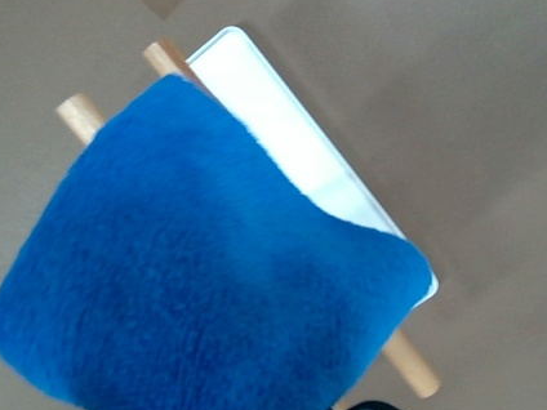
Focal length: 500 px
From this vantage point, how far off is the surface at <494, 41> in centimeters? 32.1 centimetres
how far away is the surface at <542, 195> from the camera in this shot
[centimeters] 34.5 centimetres
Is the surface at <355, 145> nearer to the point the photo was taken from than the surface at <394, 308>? no
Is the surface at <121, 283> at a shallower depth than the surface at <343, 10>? yes
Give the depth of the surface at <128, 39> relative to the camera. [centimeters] 34.8 centimetres
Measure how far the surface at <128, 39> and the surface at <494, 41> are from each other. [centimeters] 25.1 centimetres
